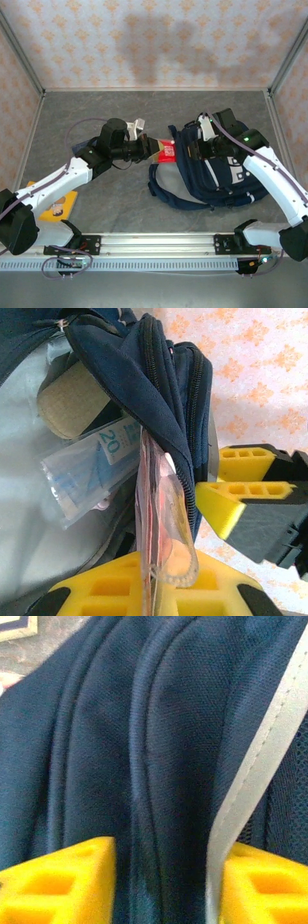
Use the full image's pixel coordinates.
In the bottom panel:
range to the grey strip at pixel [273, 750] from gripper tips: 4.7 cm
